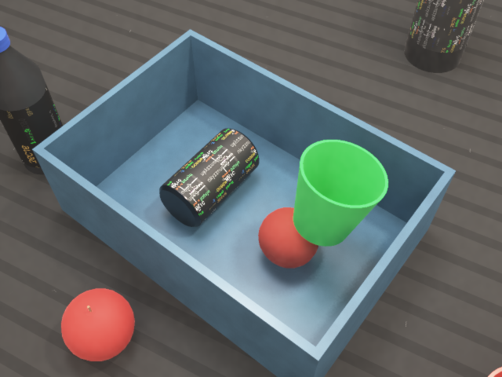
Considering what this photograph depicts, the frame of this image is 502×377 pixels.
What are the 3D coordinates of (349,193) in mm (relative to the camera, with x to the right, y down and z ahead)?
(108, 6, 619)

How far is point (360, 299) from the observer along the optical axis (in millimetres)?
513

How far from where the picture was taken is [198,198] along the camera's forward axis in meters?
0.653

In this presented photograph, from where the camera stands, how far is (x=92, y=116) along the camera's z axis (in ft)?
2.156

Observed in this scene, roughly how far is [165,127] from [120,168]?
3.55 inches

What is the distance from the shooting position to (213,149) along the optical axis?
0.684 meters

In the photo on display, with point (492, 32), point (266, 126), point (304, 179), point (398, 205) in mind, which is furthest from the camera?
point (492, 32)

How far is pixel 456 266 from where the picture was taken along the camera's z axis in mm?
666

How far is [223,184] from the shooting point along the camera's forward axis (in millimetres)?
674

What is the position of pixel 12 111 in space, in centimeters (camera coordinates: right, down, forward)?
(-27.7, -8.9, 65.1)

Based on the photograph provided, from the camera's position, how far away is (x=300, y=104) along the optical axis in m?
0.680

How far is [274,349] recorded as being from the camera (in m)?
0.536

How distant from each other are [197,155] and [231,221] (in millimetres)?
93

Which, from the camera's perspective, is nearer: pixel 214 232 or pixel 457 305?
pixel 457 305

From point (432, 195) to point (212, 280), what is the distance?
0.243m

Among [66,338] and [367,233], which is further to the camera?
[367,233]

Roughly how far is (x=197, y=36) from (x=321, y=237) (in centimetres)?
32.0
